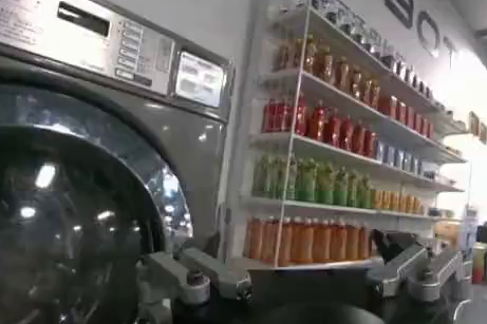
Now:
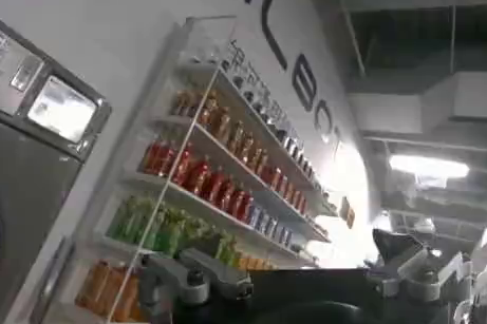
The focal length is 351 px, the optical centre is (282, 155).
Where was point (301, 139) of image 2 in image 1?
[408, 61]
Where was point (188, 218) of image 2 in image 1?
[318, 166]
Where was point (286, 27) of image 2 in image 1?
out of view
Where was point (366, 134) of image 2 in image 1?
[482, 34]
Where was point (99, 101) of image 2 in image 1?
[225, 65]
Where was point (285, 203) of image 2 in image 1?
[409, 130]
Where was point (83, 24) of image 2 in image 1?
[180, 11]
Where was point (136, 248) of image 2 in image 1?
[281, 201]
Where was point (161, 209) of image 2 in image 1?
[292, 162]
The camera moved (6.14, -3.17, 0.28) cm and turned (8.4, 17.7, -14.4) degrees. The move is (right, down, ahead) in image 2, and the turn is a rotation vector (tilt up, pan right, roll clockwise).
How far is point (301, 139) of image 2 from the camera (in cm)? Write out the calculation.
Same point in image 1: (408, 61)
Lens distortion: small
With the camera's turn undone = (408, 61) rotated by (-8.4, -17.7, 14.4) degrees = (305, 137)
Shift in x = 305 - 301 = 4 px, too small to triangulate
Depth by eye ≈ 388.5 cm
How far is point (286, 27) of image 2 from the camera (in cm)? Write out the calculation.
Same point in image 1: out of view, so can't triangulate
Depth by eye ≈ 320.5 cm
